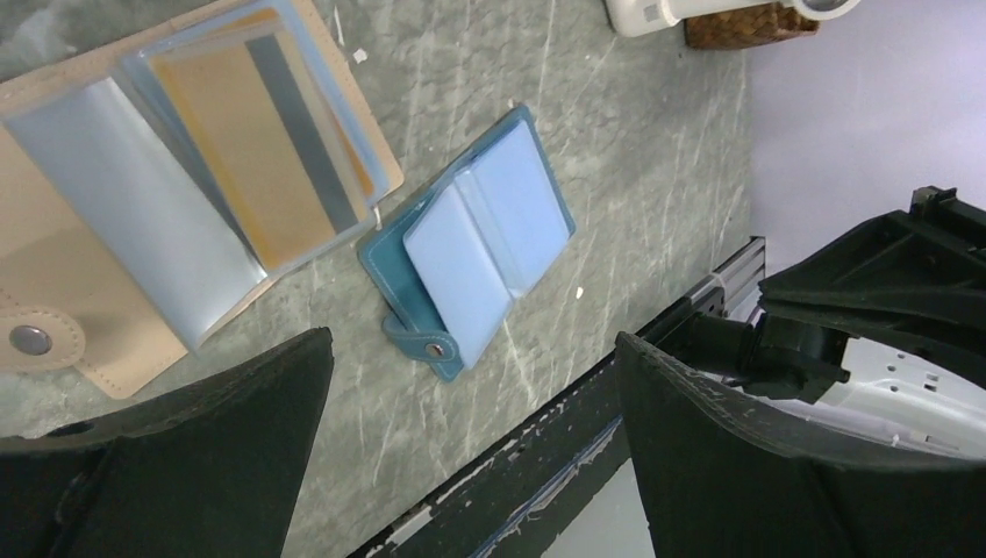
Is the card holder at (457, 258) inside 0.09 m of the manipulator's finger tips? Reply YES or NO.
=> NO.
